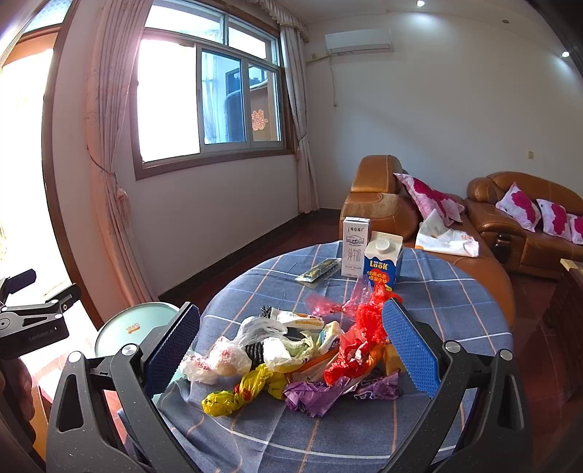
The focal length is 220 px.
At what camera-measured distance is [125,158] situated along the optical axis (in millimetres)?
944

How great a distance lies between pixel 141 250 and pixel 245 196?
1019 millimetres

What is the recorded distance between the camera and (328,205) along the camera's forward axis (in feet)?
9.30

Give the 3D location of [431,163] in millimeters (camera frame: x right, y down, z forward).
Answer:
(1601, -844, 2042)

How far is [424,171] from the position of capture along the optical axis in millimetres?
2123

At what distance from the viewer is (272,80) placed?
82.44 inches

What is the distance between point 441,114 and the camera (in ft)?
5.80

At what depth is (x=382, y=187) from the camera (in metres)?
1.31

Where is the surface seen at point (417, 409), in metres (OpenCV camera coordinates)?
(0.155, 0.205, 0.176)

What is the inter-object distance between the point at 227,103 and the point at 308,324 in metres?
1.92

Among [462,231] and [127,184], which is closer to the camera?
[127,184]

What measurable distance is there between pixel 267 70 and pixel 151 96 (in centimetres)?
148.5

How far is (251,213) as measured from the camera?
202.1 centimetres

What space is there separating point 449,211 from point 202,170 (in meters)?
1.92

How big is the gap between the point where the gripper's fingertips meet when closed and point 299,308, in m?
0.29

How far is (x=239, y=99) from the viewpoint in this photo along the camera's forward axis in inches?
68.52

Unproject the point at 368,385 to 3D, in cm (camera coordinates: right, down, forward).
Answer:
(9.3, 17.1, 20.9)

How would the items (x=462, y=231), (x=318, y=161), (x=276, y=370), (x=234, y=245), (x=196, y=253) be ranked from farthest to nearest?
(x=318, y=161)
(x=234, y=245)
(x=196, y=253)
(x=462, y=231)
(x=276, y=370)

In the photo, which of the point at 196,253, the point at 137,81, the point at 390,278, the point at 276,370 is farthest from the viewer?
the point at 196,253

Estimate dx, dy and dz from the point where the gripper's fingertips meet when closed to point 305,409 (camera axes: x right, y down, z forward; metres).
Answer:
(0.017, 0.152, 0.065)

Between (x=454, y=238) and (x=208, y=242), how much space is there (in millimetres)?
1669

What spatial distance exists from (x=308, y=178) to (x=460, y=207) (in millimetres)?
1726

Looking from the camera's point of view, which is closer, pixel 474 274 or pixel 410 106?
pixel 474 274

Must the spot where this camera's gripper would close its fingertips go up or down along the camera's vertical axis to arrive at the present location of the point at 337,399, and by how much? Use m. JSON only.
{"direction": "down", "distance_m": 0.156}

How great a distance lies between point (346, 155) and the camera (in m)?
2.50

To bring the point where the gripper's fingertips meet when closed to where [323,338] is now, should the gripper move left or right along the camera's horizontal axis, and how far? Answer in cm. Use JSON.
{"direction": "right", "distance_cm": 4.7}

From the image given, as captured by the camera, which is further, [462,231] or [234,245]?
[234,245]
